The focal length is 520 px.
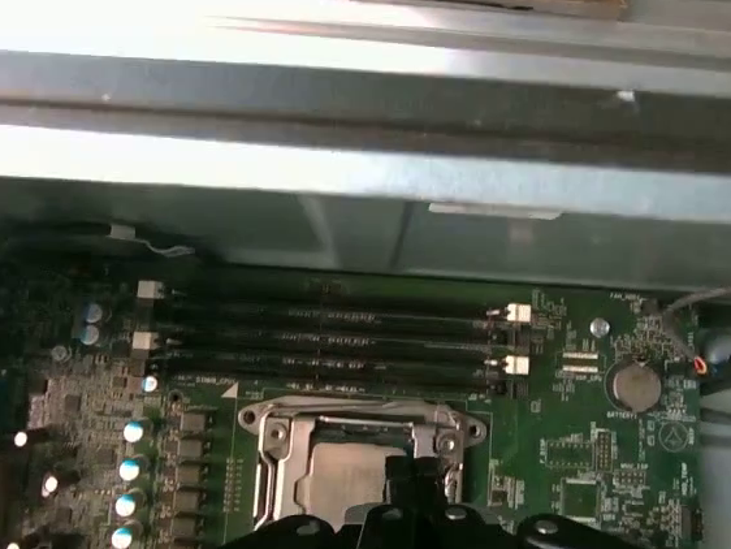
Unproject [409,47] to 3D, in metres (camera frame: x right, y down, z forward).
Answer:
(0.022, -0.116, 0.264)

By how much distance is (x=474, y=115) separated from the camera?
0.243 feet

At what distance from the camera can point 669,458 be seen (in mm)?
211

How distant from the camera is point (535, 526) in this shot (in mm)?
106

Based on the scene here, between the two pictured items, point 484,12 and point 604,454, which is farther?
point 484,12

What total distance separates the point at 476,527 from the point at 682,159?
79 mm

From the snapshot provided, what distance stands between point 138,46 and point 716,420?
332mm

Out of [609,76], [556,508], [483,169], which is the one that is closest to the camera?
[483,169]

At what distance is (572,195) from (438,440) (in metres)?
0.155

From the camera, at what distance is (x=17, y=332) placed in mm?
218

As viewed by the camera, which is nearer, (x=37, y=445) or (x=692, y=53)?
(x=37, y=445)

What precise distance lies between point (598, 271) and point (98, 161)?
169 mm

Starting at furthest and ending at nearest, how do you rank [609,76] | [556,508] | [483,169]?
[609,76] → [556,508] → [483,169]

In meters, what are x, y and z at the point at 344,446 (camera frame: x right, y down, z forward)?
(-0.009, 0.069, 0.205)

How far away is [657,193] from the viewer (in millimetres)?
73

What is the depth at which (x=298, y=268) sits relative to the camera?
0.727ft

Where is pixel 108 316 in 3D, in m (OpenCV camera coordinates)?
(-0.108, 0.018, 0.219)

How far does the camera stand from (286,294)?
0.221 metres

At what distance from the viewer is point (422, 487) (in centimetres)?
12.8

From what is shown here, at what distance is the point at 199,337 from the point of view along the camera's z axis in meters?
0.218

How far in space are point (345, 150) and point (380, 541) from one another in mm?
74

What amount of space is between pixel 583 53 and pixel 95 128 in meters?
0.258

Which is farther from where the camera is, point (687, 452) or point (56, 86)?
point (687, 452)
